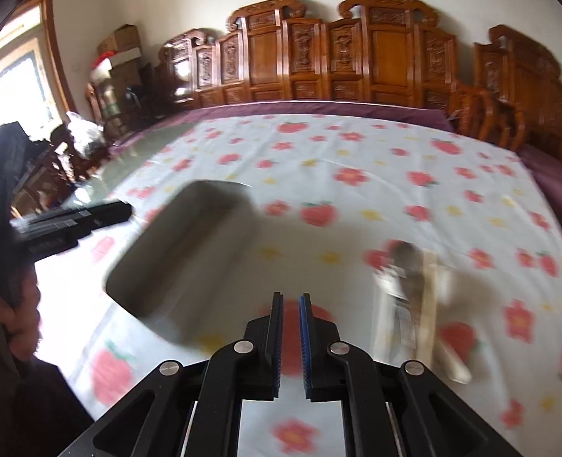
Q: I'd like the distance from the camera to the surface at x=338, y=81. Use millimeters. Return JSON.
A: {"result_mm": 1070}
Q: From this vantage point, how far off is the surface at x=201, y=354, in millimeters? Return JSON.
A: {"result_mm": 206}
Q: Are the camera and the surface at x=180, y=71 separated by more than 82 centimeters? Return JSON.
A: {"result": true}
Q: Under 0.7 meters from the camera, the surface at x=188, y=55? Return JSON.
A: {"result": false}
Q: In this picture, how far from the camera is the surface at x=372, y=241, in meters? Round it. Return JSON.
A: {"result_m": 0.28}
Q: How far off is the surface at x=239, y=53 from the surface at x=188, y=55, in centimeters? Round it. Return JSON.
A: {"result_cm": 46}
